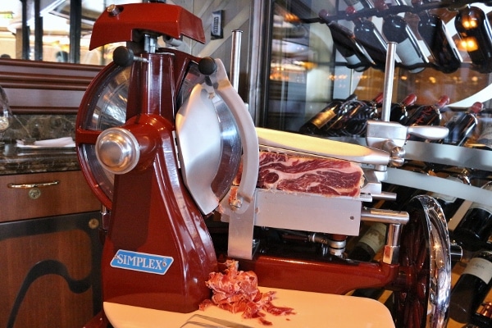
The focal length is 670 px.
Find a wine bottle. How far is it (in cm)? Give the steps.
Location: (370, 39)
Opposite edges: (349, 6), (385, 65)
Span in pixels = sqrt((385 - 349)**2 + (65 - 6)**2) = 69 px
Physical span ~ 23.0 cm
Distance from the camera = focal length * physical span / span in pixels = 670 * 23.0 / 69 = 223.3 cm
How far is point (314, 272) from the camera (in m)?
1.32
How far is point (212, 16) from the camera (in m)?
2.56
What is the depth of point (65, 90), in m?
2.24
